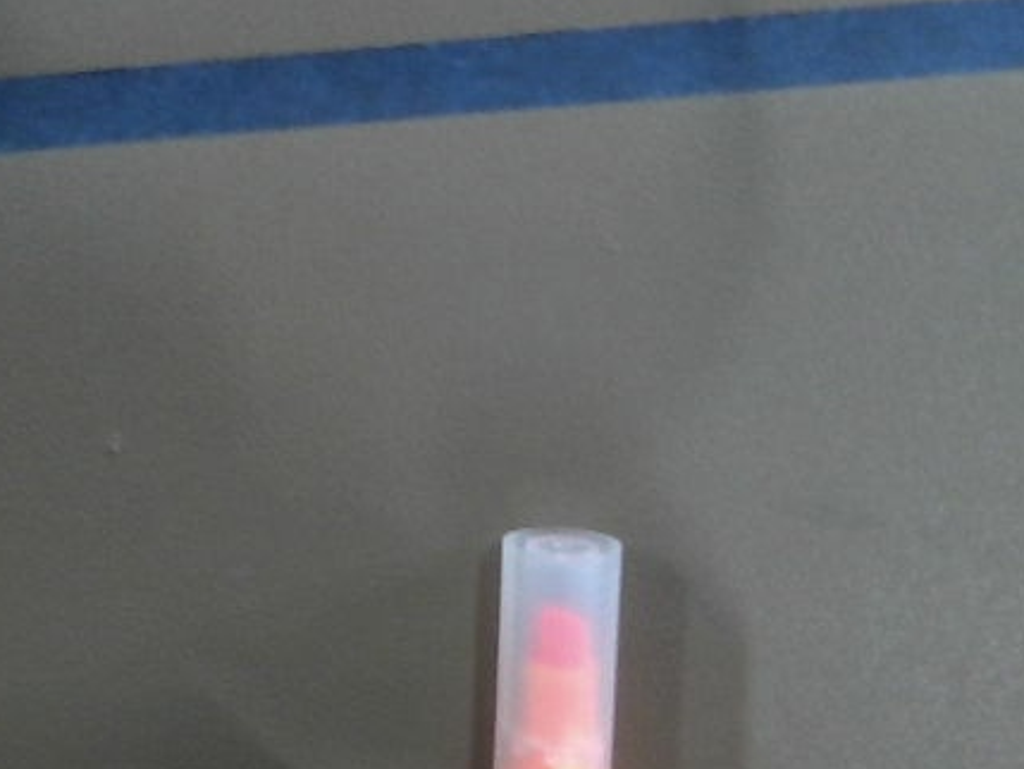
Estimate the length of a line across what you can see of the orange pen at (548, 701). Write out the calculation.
Real span ≈ 1.5 cm
Edge pixels: (498, 700), (613, 704)
Span in the image = sqrt((613 - 498)^2 + (704 - 700)^2) = 115 px
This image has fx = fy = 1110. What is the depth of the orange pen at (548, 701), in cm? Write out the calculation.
Distance = focal length * real span / span in the image = 1110 * 1.5 / 115 = 14.5 cm
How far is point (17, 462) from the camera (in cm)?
15.0
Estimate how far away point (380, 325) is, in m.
0.15
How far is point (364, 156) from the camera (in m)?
0.15
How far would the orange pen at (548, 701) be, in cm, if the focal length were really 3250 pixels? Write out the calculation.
Distance = focal length * real span / span in the image = 3250 * 1.5 / 115 = 42.4 cm
